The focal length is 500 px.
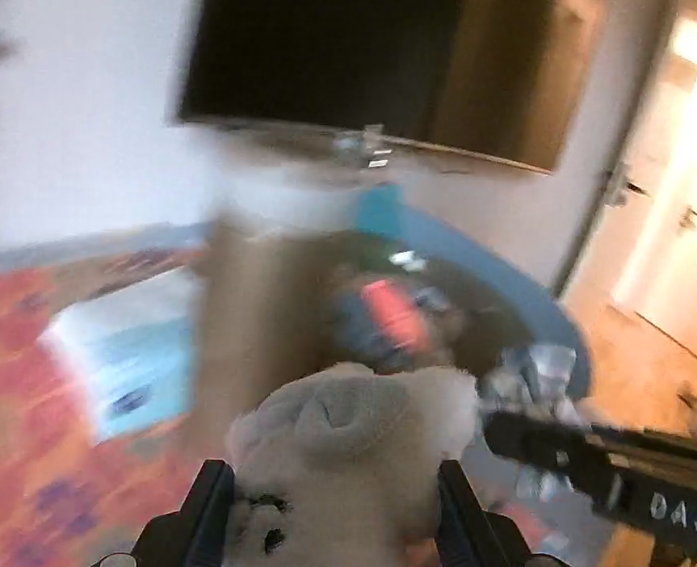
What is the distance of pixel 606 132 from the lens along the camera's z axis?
4.826 feet

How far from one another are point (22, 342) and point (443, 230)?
495 millimetres

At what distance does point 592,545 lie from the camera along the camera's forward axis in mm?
309

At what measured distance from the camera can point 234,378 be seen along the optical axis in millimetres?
239

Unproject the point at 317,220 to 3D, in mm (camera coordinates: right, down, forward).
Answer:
(-13, -27, 205)

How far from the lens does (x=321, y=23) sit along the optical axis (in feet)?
1.55

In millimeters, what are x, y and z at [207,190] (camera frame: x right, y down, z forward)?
(-176, -120, 602)

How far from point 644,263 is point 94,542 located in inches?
139.09

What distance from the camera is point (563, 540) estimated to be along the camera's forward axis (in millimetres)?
304

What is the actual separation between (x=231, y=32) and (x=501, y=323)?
381 millimetres

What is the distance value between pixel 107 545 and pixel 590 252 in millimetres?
1915

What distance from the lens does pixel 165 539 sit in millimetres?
76

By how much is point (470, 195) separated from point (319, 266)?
3.016 feet

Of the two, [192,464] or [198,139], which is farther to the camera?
[198,139]

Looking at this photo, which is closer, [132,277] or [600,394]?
[132,277]

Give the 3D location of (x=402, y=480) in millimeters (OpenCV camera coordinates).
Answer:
(13, 47, 113)

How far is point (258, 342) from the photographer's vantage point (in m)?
0.23

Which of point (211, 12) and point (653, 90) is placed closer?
point (211, 12)

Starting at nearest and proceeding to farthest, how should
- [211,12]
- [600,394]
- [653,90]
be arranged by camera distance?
[211,12]
[653,90]
[600,394]

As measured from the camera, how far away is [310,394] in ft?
0.43

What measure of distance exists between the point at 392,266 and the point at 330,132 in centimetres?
17.4

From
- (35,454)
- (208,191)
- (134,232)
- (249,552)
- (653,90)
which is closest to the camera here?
(249,552)

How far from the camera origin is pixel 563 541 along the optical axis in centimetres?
30.3
